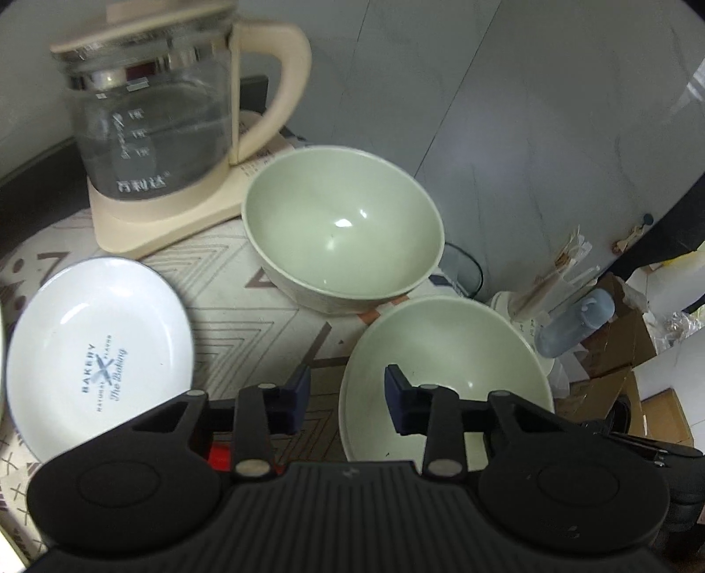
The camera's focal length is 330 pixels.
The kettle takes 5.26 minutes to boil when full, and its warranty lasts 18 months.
Give the depth of the patterned tablecloth at 247,308 relative to the camera. Spell it out. Twenty-five centimetres.
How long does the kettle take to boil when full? It takes 5.26 minutes to boil when full.
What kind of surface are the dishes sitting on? They are on a table covered with a patterned cloth.
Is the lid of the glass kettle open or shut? It is shut.
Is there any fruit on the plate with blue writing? No, there is no fruit on that plate.
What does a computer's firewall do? It controls network traffic and blocks connections that are not allowed.
camera to the white plate at 97,347 distance pls
Spell it out. Twenty centimetres.
